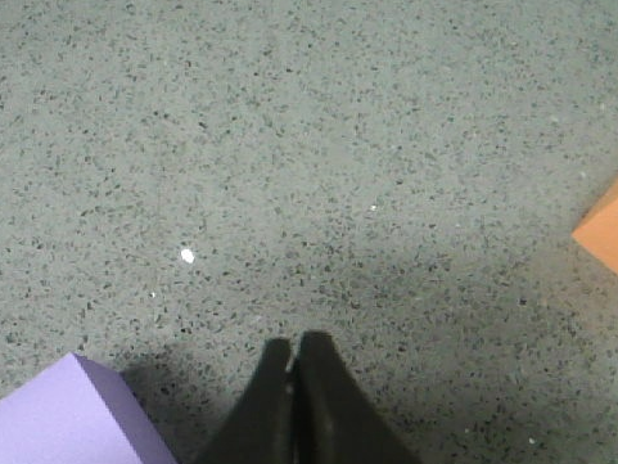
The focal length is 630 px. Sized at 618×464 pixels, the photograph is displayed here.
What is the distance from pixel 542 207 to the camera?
285 mm

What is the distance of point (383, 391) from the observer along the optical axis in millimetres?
257

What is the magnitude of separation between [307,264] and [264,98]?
83 millimetres

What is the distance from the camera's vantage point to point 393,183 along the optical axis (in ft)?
0.938

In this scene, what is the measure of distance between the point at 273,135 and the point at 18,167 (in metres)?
0.114

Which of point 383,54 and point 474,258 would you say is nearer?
point 474,258

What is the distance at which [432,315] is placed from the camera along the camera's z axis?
0.878 ft

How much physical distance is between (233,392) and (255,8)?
18.5 centimetres

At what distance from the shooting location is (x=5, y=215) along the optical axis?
0.898 ft

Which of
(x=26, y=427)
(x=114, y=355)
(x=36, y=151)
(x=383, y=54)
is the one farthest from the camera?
(x=383, y=54)

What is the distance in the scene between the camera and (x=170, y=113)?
0.959 feet

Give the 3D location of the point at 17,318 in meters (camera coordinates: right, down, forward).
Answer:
(-0.119, 0.035, 0.260)

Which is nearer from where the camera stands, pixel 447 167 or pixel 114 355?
pixel 114 355

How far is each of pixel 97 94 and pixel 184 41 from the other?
0.161ft

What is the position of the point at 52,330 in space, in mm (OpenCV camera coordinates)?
(-105, 40, 259)

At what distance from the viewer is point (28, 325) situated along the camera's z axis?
25.9 cm

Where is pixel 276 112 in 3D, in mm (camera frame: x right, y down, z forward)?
(-15, -56, 295)

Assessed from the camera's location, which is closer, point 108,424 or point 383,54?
point 108,424

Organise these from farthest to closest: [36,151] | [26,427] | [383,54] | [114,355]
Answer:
1. [383,54]
2. [36,151]
3. [114,355]
4. [26,427]

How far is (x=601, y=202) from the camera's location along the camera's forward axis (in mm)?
269

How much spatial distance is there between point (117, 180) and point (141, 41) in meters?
0.073

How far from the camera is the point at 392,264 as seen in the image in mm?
274

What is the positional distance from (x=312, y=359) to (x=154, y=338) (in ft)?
0.570
